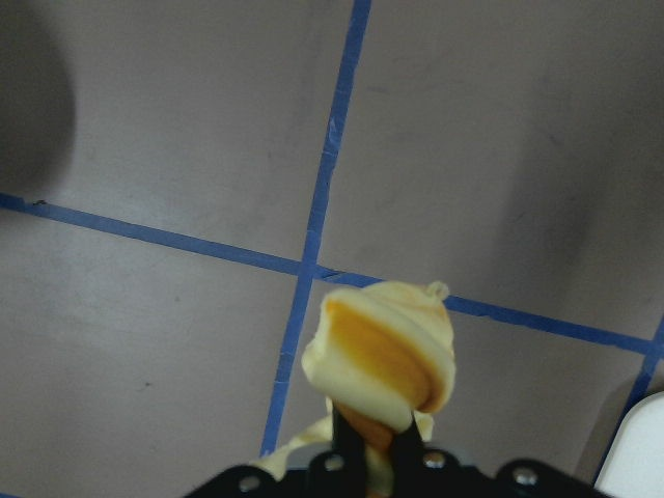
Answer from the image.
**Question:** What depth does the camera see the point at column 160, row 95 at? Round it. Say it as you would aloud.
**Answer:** Twenty-nine centimetres

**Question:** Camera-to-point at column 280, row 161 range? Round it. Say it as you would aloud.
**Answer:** Thirty centimetres

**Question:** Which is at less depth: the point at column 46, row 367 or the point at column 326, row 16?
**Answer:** The point at column 326, row 16

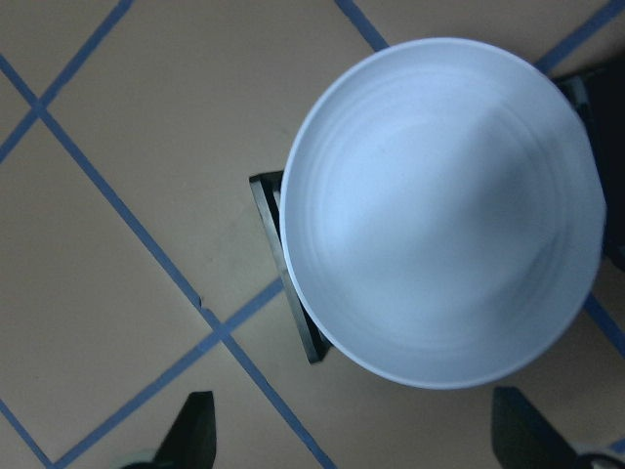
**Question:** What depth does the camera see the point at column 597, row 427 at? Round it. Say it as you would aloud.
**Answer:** Thirty-three centimetres

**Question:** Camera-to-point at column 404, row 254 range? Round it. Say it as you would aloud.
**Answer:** Thirty-one centimetres

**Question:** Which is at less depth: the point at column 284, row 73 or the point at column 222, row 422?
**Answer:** The point at column 284, row 73

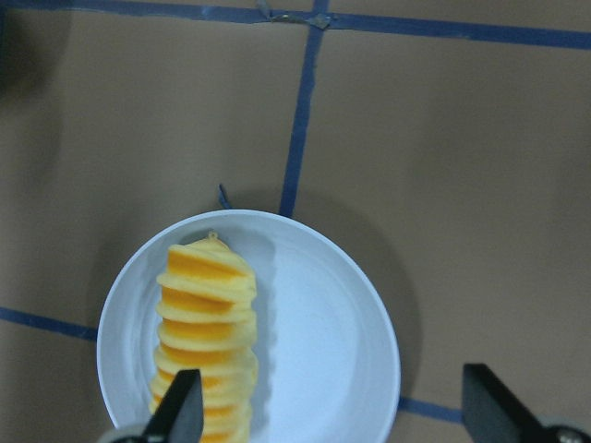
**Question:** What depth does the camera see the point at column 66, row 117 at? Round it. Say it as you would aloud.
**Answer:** Thirty-one centimetres

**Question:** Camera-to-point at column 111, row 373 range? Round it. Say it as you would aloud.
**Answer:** Twenty-nine centimetres

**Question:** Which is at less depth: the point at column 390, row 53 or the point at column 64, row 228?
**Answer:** The point at column 390, row 53

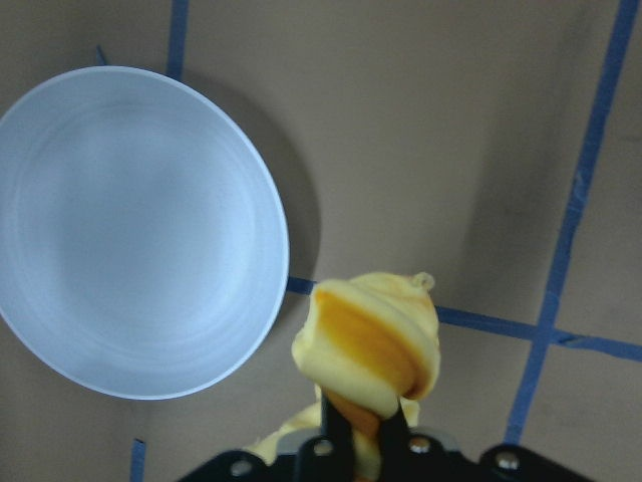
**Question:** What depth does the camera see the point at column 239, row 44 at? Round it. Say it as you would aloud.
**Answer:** Twenty-seven centimetres

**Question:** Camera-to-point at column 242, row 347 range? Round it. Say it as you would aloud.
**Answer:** Twenty-eight centimetres

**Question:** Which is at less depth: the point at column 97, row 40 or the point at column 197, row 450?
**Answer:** The point at column 97, row 40

